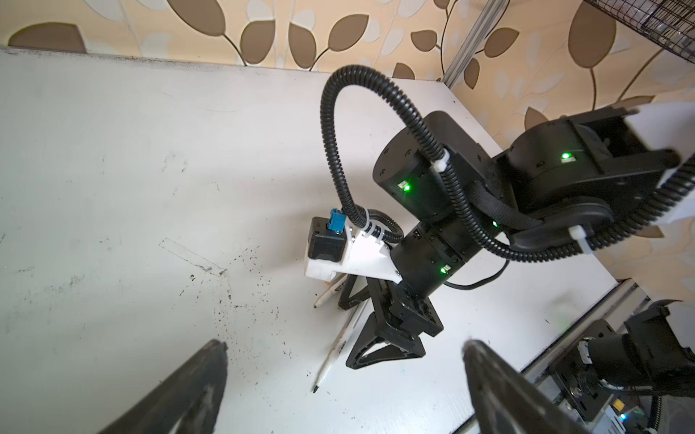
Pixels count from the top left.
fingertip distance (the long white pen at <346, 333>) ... 23 centimeters.
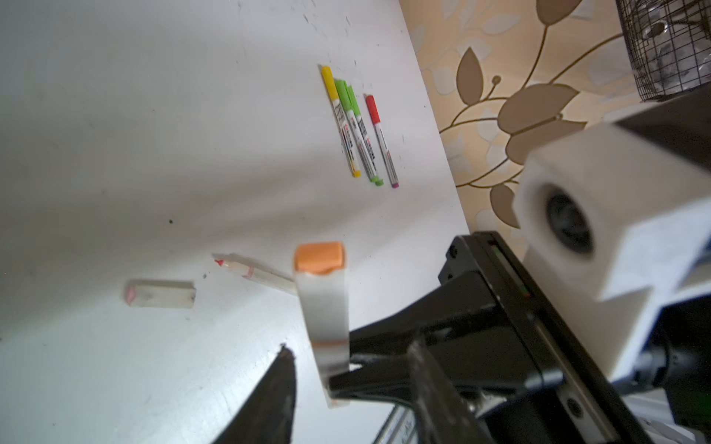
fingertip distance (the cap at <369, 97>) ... 38 centimeters.
